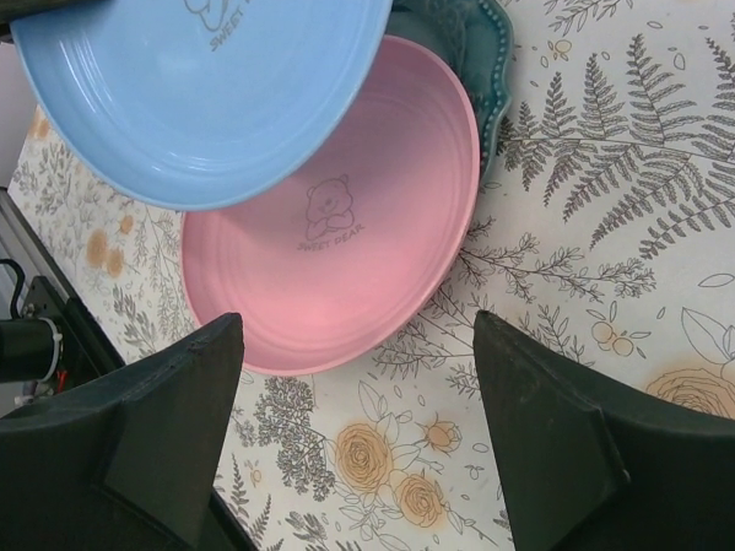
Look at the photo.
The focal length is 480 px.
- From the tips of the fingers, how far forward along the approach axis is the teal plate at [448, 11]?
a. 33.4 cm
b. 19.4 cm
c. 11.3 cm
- b
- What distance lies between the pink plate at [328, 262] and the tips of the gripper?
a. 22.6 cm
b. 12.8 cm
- b
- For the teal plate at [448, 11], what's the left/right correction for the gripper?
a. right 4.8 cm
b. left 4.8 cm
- a
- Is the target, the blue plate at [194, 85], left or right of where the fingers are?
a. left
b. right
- a
